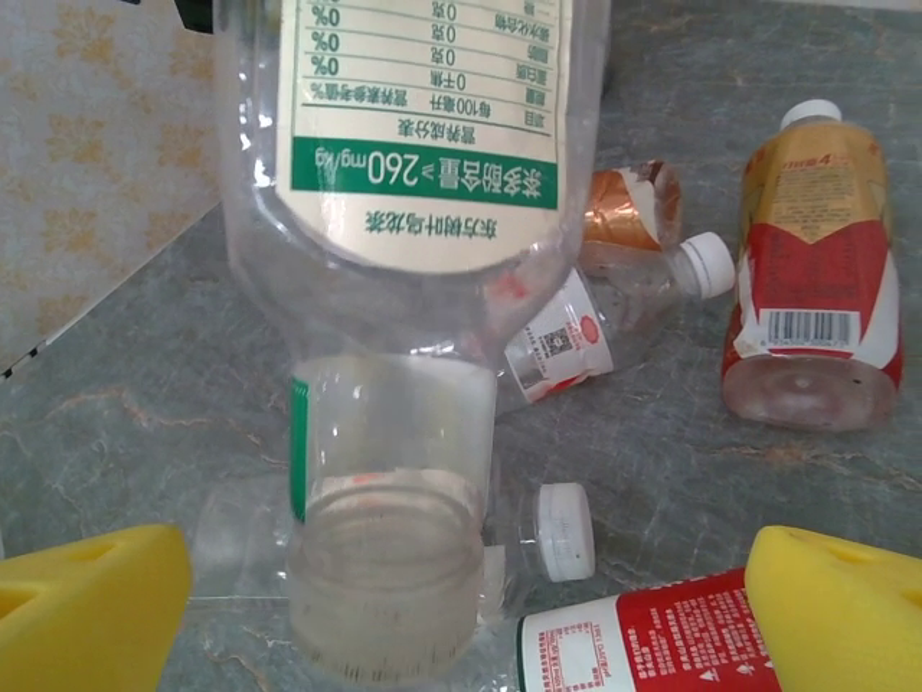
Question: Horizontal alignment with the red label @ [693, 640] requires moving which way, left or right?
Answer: right

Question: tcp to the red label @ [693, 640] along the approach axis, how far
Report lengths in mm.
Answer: 49

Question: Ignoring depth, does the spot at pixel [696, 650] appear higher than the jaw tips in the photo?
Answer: no

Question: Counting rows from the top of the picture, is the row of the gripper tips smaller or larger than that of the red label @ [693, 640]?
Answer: smaller

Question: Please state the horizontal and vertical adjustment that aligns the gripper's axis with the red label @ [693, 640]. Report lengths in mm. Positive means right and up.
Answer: (72, -91)

